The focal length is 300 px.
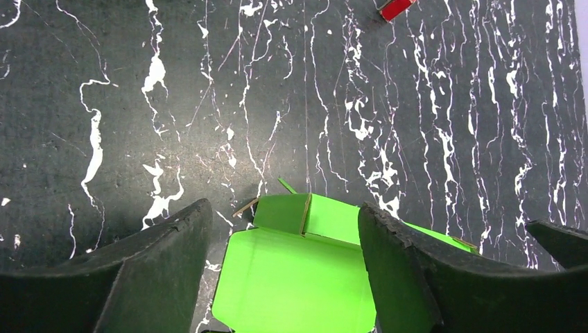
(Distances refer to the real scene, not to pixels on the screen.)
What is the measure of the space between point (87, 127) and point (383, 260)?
7.75 inches

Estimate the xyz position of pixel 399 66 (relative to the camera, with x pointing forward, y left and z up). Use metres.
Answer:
(0.331, -0.123, 0.114)

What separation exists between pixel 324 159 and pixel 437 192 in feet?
0.509

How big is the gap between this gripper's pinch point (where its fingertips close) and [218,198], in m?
0.095

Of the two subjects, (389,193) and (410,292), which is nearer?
(410,292)

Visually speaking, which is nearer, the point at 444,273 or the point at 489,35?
the point at 444,273

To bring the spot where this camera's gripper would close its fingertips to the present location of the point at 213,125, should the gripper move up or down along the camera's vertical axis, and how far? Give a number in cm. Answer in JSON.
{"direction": "up", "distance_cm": 5.1}

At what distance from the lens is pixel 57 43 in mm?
191

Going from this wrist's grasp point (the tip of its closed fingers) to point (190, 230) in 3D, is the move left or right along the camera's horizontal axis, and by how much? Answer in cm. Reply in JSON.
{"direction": "left", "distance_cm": 3.6}

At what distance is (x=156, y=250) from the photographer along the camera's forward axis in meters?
0.087

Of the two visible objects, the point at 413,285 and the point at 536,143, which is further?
the point at 536,143

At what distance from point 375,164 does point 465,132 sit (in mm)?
159

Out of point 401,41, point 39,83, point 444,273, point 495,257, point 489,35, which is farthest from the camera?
point 489,35

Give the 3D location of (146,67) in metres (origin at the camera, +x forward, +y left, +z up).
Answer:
(0.214, 0.102, 0.073)

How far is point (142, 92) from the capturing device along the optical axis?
8.32 inches

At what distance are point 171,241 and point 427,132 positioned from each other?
0.322 metres

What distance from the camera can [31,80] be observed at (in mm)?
183

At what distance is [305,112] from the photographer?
27.1cm

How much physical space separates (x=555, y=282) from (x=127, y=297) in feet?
0.273

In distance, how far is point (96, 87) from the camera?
0.199 m

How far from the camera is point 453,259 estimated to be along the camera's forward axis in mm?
74

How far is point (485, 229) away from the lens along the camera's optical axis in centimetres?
37.8

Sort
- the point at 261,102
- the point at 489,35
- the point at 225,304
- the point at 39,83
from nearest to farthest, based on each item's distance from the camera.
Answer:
the point at 39,83, the point at 225,304, the point at 261,102, the point at 489,35

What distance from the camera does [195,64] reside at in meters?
0.230

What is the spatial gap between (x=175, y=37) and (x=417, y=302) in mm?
232

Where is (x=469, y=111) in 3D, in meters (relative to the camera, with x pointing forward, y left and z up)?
(0.383, -0.233, 0.075)

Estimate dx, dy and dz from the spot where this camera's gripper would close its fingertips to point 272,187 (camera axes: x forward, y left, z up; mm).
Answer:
(100, 11, 3)
